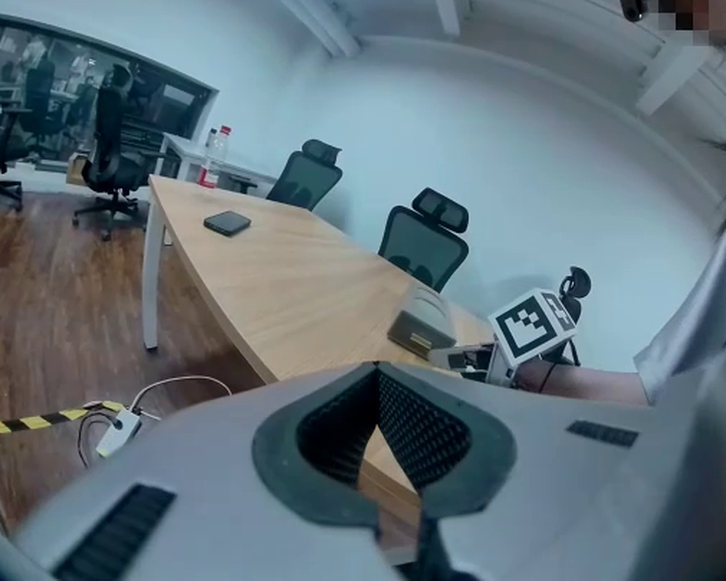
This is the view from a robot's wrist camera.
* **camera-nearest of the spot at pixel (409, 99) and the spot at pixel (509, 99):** spot at pixel (509, 99)
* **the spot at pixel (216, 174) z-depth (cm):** 54.5
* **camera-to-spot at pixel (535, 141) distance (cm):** 112.9
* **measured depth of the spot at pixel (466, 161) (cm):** 138.8
